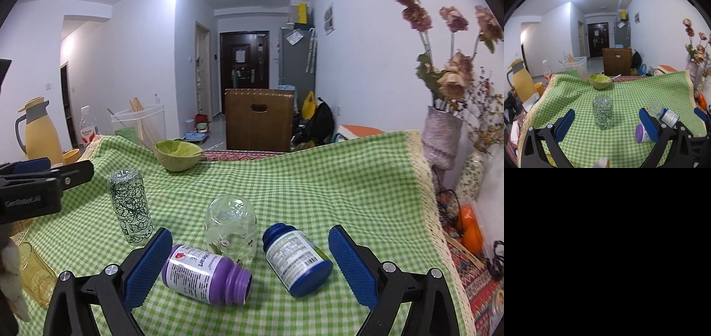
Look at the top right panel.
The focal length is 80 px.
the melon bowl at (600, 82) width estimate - 0.125 m
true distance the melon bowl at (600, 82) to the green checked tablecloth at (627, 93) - 0.156 m
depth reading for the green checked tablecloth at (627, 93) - 0.426 m
